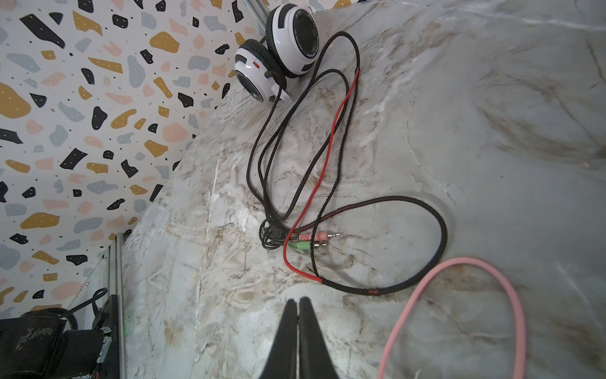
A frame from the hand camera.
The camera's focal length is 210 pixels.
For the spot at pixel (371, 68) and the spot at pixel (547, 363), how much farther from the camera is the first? approximately 0.183 meters
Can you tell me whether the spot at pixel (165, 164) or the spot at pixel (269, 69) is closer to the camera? the spot at pixel (269, 69)
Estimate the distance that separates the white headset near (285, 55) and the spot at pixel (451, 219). approximately 0.313 meters
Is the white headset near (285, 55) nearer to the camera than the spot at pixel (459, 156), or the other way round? the spot at pixel (459, 156)
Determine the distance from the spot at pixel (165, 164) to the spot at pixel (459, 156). approximately 0.690 meters
